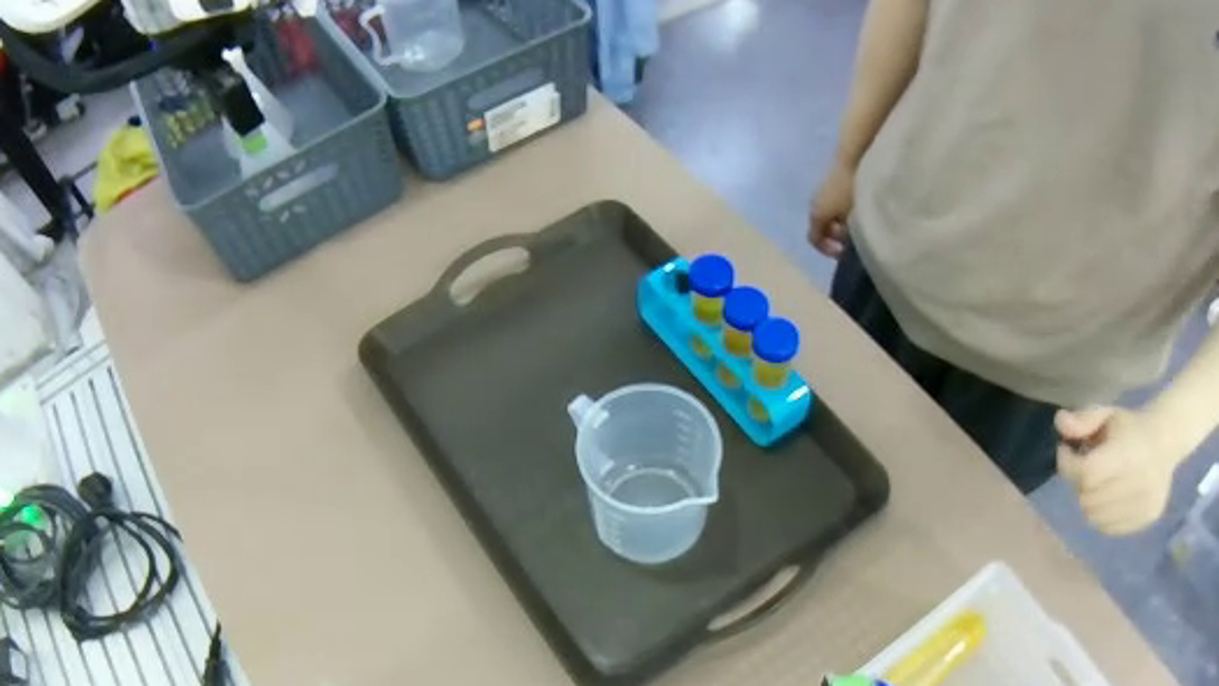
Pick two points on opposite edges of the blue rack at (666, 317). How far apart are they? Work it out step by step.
Physical size ≈ 17.9 cm
Opposite edges: (644, 276), (797, 429)
Size in the image = √((797 − 644)² + (429 − 276)²) = 216 px
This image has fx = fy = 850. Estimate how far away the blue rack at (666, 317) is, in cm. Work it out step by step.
Distance = focal length × physical size / size in the image = 850 × 17.9 / 216 = 70.4 cm
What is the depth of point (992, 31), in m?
0.502
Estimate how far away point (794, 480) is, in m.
0.655
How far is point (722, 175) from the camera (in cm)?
206.2
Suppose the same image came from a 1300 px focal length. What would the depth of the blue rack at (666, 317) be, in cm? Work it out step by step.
Distance = focal length × physical size / size in the image = 1300 × 17.9 / 216 = 107.7 cm
